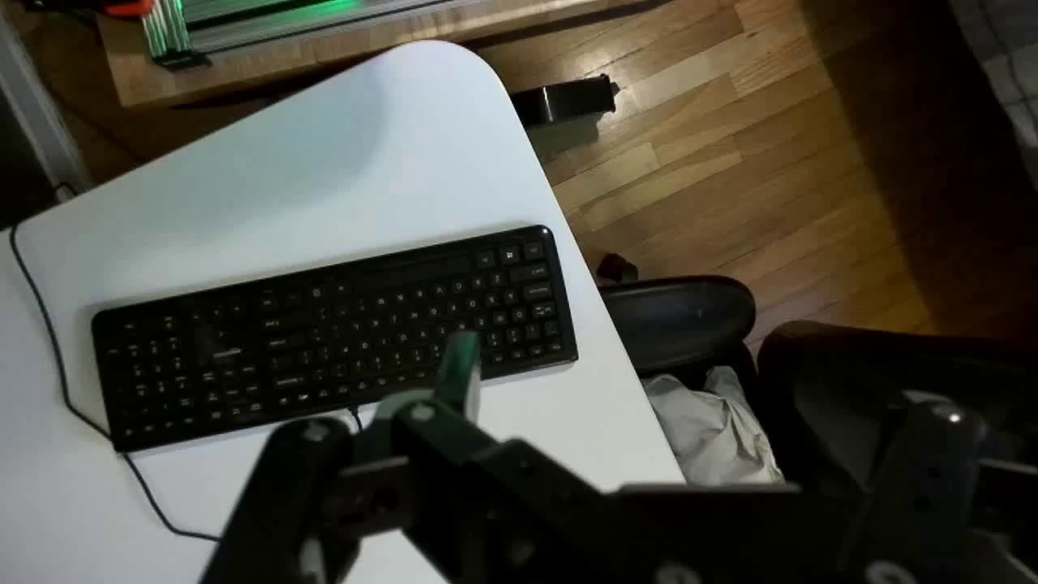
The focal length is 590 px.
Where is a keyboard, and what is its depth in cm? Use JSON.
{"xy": [323, 332], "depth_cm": 57.2}
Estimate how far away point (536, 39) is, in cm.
135.1
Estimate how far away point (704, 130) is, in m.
1.387
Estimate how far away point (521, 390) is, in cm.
60.0
